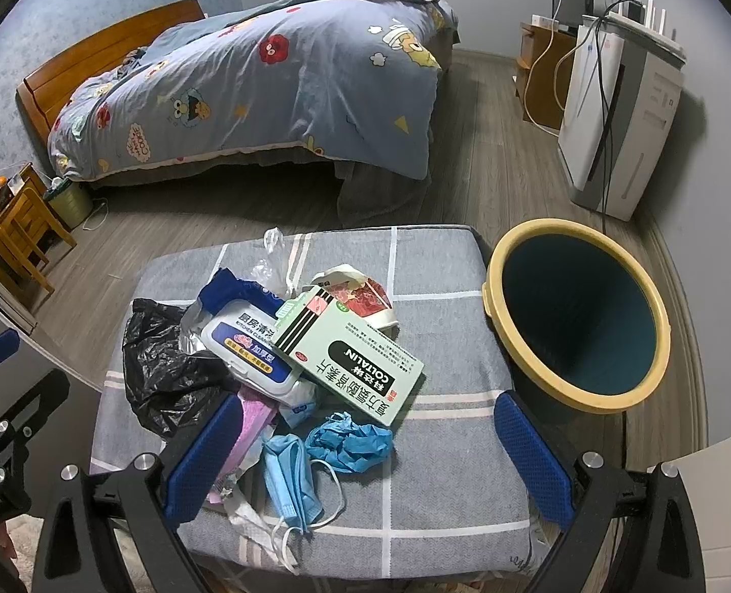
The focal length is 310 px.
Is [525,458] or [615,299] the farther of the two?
[615,299]

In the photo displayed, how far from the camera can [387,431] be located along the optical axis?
236 mm

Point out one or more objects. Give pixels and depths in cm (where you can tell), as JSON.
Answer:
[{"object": "blue glove", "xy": [350, 438], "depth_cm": 23.0}, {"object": "green medicine box", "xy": [352, 359], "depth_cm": 25.8}, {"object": "wooden stool", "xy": [23, 232]}, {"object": "grey checked cushion", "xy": [444, 466], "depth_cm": 23.1}, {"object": "wet-wipe pack", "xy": [256, 349], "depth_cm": 24.8}, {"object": "yellow-rimmed bin", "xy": [583, 324], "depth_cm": 42.5}]

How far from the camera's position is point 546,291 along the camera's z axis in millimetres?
439

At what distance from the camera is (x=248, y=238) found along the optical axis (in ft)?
2.567

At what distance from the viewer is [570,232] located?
0.360 metres

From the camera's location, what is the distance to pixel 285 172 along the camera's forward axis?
97.0 centimetres

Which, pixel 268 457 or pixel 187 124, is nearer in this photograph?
pixel 268 457

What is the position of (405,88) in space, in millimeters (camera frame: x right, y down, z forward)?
(73, -391, 489)

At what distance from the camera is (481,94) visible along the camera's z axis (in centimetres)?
143.1

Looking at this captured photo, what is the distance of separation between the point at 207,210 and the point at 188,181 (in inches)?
11.89

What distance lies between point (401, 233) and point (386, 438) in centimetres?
26.3

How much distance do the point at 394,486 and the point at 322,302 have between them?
0.565 feet

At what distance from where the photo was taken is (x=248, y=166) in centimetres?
103.3

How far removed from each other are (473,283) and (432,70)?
42.5cm

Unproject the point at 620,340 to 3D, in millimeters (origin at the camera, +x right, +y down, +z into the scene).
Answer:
(366, 59, 333)

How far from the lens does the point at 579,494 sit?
2.07 inches

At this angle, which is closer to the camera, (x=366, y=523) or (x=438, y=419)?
(x=366, y=523)
